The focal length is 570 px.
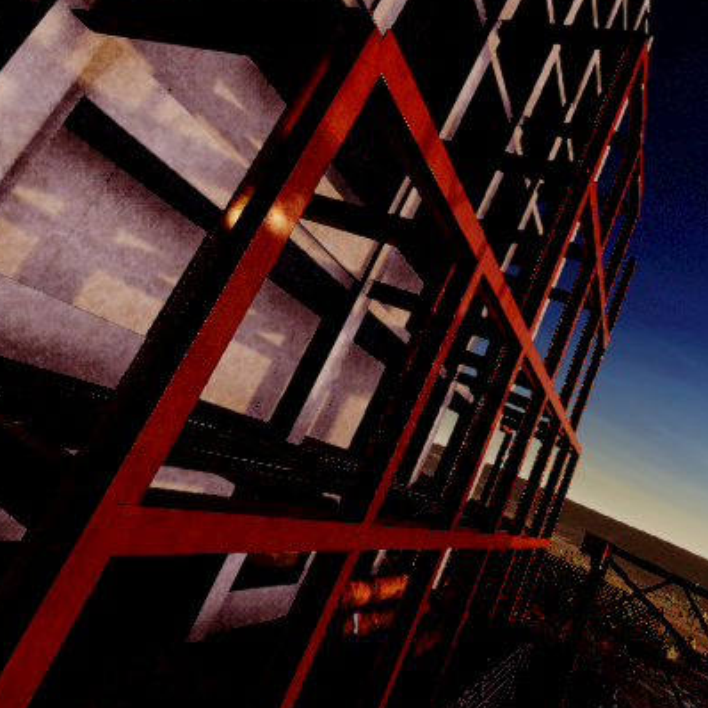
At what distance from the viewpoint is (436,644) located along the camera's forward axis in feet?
46.9

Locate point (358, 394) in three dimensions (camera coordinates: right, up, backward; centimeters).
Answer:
(29, -149, -2346)

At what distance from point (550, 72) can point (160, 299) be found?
1600 cm

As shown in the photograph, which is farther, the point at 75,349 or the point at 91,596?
the point at 91,596

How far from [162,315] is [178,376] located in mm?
474

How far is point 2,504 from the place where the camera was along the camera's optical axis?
13.8 feet

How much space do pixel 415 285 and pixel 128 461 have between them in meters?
21.1

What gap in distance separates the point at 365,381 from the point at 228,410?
777 centimetres

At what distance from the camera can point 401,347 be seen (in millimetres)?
16557

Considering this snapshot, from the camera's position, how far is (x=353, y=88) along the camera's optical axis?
429cm

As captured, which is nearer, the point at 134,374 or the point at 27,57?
the point at 134,374

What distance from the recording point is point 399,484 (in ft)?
49.0

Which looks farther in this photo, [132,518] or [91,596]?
[91,596]

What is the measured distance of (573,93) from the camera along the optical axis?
21011 mm

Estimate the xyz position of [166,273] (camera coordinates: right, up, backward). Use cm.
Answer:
(-427, 196, -1375)

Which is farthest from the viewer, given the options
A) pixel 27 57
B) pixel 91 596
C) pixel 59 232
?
pixel 91 596

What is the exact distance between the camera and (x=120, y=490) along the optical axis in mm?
3969

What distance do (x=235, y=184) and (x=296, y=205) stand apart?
17.2 feet

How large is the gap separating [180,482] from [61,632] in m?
13.3

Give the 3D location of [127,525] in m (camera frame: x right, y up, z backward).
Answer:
(-1.44, -1.07, -4.14)

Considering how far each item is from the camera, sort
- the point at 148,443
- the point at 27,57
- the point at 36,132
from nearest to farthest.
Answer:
the point at 148,443
the point at 27,57
the point at 36,132

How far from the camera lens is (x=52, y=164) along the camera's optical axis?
10.8 metres

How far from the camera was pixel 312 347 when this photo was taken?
13013mm
